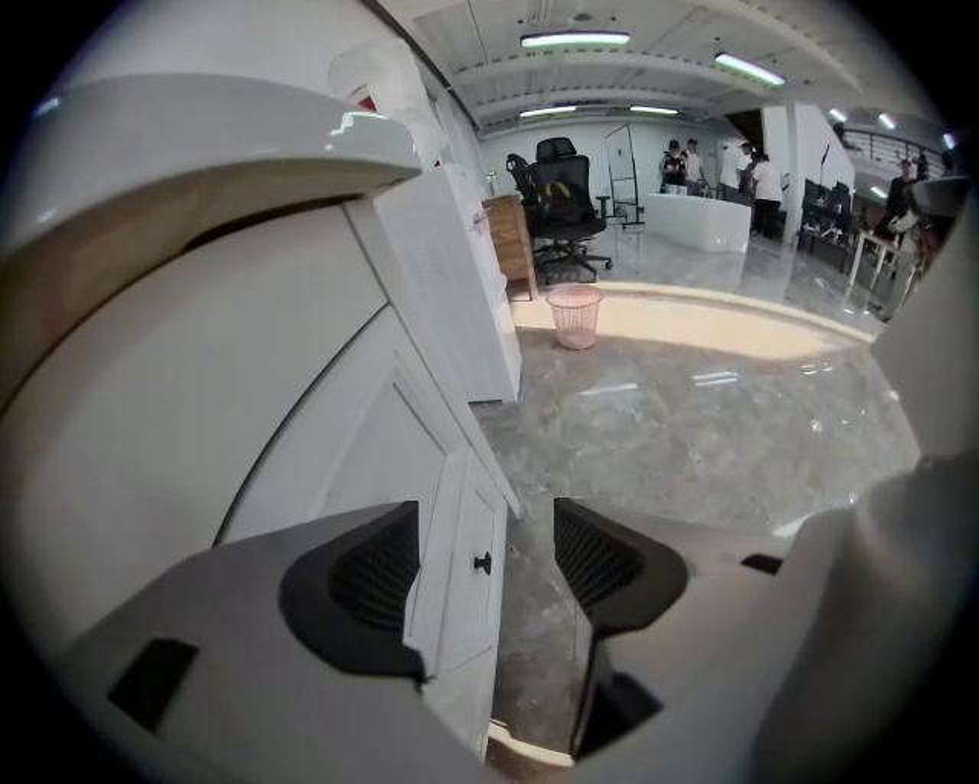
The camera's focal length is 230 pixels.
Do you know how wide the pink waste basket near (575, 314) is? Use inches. About 8.2 in.
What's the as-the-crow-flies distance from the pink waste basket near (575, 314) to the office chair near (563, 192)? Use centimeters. About 144.1 cm.
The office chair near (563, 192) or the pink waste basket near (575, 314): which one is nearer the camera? The pink waste basket.
